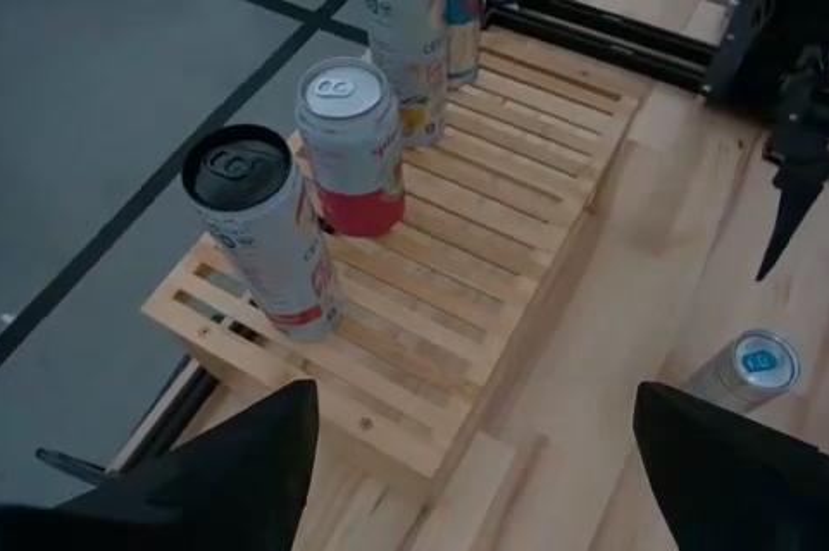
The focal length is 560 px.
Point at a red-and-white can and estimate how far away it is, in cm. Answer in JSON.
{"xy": [349, 123], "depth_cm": 33.7}
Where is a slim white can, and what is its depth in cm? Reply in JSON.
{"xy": [405, 28], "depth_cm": 37.4}
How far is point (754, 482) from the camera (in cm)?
7.4
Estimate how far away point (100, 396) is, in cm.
143.6
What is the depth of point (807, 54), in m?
0.66
